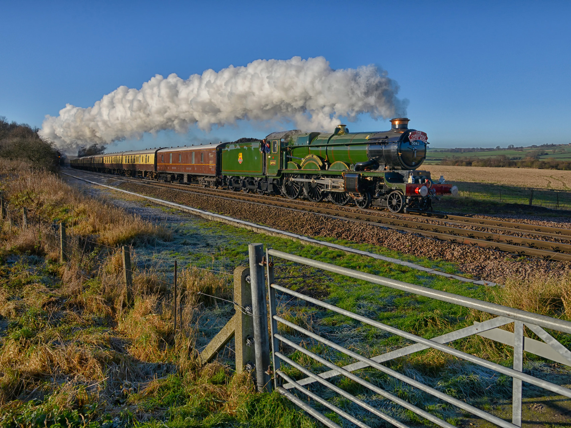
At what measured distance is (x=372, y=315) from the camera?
18.5ft

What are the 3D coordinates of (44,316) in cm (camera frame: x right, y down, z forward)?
(-342, 145, 534)

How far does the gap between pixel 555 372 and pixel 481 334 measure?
2.44ft

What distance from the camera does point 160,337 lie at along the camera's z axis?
4536mm

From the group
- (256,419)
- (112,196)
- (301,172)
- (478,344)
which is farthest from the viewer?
(112,196)

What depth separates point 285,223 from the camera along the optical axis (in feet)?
43.3

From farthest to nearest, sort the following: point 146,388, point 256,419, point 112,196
point 112,196
point 146,388
point 256,419

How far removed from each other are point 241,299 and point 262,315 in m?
0.23

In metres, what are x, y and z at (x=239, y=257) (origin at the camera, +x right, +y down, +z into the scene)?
(-1.10, 1.04, 8.93)

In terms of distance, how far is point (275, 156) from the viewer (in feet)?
70.0

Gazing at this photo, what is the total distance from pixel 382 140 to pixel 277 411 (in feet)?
46.1

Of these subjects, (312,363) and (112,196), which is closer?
(312,363)

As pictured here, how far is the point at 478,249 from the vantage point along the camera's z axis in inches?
357

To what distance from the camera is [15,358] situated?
417cm

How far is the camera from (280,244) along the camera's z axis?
10.3 m

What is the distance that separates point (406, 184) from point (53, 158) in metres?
32.7

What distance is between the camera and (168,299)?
577cm

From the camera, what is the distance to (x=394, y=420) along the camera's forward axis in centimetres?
229

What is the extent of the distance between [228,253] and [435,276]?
4.82 m

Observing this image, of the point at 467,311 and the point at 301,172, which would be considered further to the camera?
the point at 301,172

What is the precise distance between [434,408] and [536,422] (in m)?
0.73

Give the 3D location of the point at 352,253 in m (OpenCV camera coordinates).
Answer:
(1.66, 0.96, 9.21)

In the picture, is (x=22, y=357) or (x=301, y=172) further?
(x=301, y=172)
